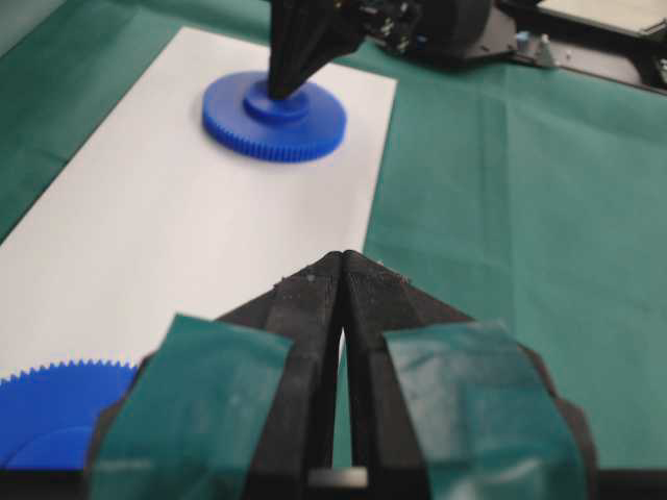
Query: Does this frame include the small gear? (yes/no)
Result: Yes
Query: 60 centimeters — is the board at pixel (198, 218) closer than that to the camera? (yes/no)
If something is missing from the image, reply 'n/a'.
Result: Yes
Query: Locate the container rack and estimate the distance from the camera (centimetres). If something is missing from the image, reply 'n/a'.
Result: n/a
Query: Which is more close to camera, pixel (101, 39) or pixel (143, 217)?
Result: Pixel (143, 217)
